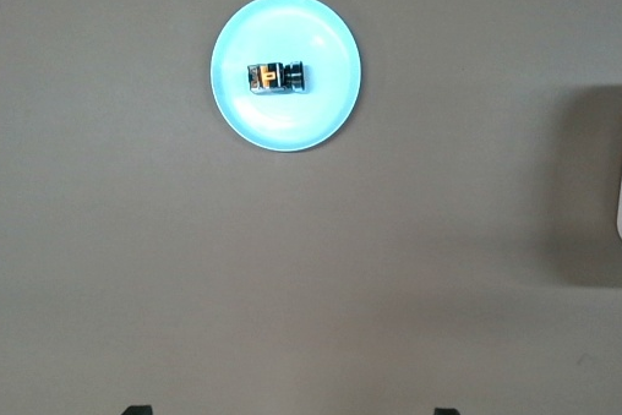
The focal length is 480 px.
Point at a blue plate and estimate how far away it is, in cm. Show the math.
Location: (279, 28)
Edge pixels: (211, 72), (360, 72)
Size in pixels = 360 - 211 = 149 px
True size ≈ 18.5 cm
Distance from the camera = focal length · true size / size in pixels = 480 · 18.5 / 149 = 59.6 cm
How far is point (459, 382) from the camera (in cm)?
66.2
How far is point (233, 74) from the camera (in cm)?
59.5
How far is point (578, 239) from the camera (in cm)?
61.8
